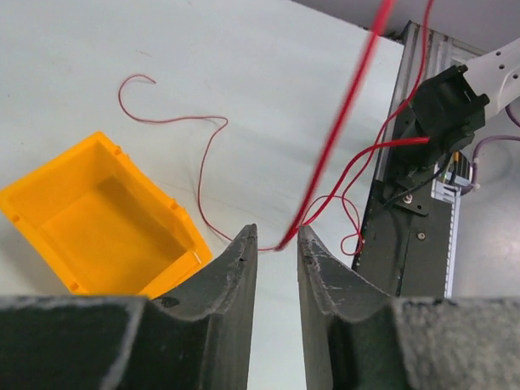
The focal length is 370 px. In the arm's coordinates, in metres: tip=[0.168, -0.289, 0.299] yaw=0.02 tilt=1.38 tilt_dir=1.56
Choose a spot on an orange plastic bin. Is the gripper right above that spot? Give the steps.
Orange plastic bin: at (112, 233)
Where the gripper would land: (235, 332)
Offset right in the picture ≈ -0.148 m
Offset up in the picture ≈ 0.102 m
Picture right, in the arm's axes = (cos(yaw), sin(yaw)) = (cos(0.02), sin(0.02)) = (1.000, 0.020)
Picture up, in the arm's axes = (-sin(yaw), cos(yaw)) = (-0.020, 1.000)
Move = offset right * picture right + offset up * picture up = -0.148 * (1.000, 0.020) + 0.102 * (-0.020, 1.000) = (-0.150, 0.099) m
Goal = tip + move = (0.168, -0.289) + (-0.150, 0.099) = (0.018, -0.190) m
Distance to move = sqrt((-0.150)^2 + 0.099^2) = 0.180 m
Lined up (within 0.02 m)? 0.180 >= 0.02, so no
